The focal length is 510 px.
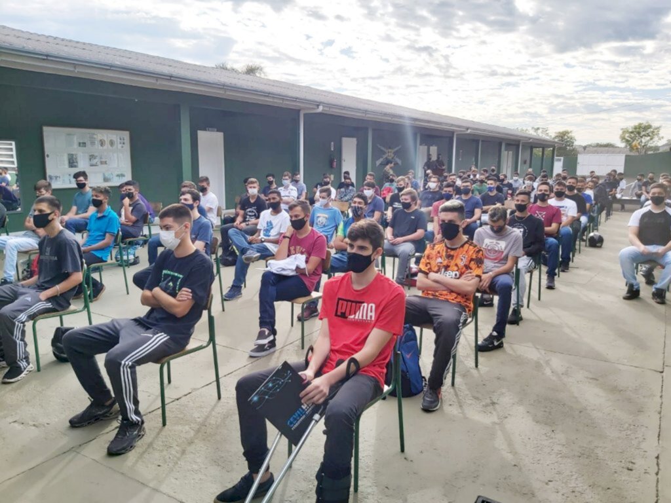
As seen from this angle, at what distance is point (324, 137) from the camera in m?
17.7

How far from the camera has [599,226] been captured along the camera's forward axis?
581 inches

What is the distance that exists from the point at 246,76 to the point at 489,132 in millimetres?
13237

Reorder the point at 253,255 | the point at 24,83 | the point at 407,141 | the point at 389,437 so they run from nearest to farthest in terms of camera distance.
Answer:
1. the point at 389,437
2. the point at 253,255
3. the point at 24,83
4. the point at 407,141

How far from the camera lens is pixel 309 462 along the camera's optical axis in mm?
3059

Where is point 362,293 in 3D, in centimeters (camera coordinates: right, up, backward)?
(16, -24, -297)

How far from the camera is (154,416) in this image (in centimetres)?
356

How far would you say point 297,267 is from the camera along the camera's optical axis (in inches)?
194

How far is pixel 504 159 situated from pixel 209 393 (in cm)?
3253

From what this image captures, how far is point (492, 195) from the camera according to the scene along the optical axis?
10.4 meters

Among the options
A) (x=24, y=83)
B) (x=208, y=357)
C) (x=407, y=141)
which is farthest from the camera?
(x=407, y=141)

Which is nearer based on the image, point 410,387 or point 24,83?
point 410,387

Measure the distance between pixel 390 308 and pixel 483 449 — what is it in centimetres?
116

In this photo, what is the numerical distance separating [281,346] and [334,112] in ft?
36.3

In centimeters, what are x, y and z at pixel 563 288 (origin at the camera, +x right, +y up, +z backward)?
(331, -54, -736)

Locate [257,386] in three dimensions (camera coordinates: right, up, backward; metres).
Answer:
(-0.42, -0.73, -2.73)

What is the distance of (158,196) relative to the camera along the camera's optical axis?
12.5 meters

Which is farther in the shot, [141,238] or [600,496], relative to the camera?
[141,238]

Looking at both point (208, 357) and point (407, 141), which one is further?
point (407, 141)

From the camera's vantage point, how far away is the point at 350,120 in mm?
16922

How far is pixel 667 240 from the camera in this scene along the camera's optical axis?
682cm

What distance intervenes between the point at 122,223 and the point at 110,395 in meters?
4.72

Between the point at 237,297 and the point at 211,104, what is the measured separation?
6.52 metres
